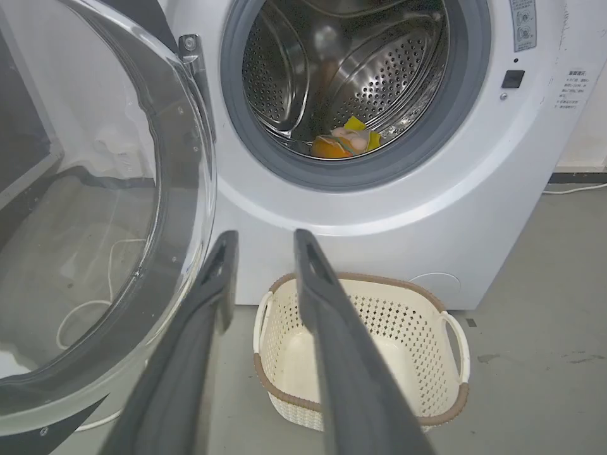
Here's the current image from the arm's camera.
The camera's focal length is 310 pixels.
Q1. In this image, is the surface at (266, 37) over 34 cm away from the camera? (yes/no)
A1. Yes

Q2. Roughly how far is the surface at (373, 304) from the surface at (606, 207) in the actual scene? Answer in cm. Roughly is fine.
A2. 93

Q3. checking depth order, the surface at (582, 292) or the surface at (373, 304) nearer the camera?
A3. surface at (373, 304)

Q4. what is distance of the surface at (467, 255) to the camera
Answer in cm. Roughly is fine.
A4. 58

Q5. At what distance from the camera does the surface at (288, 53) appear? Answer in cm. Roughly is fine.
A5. 71

